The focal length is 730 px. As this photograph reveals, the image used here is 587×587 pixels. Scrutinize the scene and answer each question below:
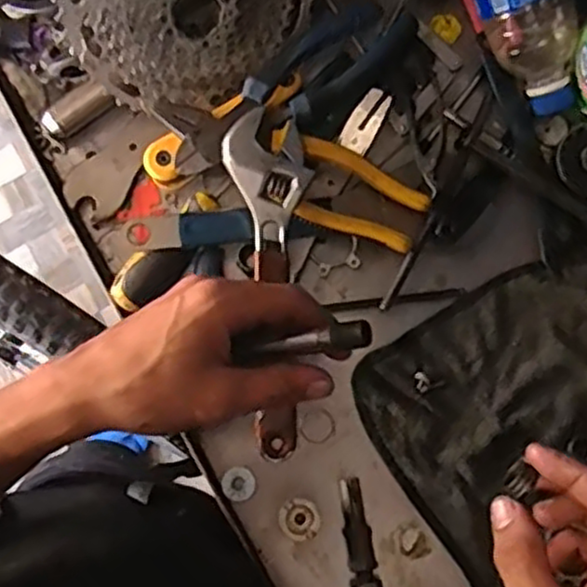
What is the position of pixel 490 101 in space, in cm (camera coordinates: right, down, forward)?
(15.1, -14.6, 55.2)

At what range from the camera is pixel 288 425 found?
0.522 metres

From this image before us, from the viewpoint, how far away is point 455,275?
1.801ft

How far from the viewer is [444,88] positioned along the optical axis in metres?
0.558

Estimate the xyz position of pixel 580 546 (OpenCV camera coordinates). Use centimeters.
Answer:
(15.5, 13.7, 39.7)

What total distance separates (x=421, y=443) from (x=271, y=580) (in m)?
0.142

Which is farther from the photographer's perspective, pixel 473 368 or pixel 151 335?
pixel 473 368

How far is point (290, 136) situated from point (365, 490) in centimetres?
25.8

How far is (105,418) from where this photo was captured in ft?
1.182

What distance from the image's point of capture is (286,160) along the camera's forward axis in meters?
0.502

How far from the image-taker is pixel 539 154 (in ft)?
1.875

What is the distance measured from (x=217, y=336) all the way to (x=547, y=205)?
0.303m

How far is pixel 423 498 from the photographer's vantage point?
513 millimetres

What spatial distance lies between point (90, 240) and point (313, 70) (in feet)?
0.716

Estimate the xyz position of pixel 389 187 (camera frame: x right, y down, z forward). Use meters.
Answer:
(0.069, -0.077, 0.523)

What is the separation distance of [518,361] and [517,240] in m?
0.092

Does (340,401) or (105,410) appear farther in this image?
(340,401)

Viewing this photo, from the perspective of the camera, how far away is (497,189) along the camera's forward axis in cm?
54.3

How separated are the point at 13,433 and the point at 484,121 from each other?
39.7 cm

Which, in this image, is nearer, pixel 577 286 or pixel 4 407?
pixel 4 407

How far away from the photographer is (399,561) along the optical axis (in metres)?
0.510
